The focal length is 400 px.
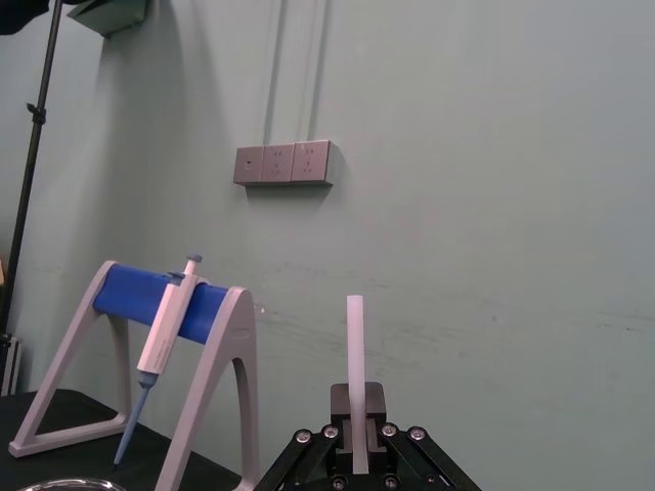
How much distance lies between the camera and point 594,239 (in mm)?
604

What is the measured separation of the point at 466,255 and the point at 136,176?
3.389ft

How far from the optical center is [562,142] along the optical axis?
25.24 inches

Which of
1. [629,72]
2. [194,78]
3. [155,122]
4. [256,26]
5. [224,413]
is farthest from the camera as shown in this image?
[155,122]

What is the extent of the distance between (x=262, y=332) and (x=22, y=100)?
173.8 centimetres

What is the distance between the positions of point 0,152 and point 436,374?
2177 mm

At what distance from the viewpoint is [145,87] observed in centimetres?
127.6

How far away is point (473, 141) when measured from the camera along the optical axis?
28.18 inches

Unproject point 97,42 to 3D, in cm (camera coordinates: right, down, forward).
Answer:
(-86.3, -77.5, 147.3)

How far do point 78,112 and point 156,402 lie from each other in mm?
1125

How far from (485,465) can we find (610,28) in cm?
72.2

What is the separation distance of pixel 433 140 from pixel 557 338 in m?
0.401

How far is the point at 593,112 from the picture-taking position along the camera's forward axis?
623 mm

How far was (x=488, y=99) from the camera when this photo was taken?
2.329ft

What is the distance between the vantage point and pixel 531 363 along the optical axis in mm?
630

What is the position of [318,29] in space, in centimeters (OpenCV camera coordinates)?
(-2.9, -51.7, 92.9)

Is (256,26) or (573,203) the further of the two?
(256,26)

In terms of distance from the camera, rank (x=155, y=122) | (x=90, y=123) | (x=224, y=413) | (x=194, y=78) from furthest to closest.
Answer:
(x=90, y=123)
(x=155, y=122)
(x=194, y=78)
(x=224, y=413)

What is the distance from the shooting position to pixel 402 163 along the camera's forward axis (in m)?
0.783

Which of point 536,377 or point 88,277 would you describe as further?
point 88,277

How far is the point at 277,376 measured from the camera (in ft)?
2.892

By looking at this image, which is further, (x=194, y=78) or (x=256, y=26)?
(x=194, y=78)

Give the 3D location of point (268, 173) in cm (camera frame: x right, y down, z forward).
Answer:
(-14.3, -17.9, 91.9)
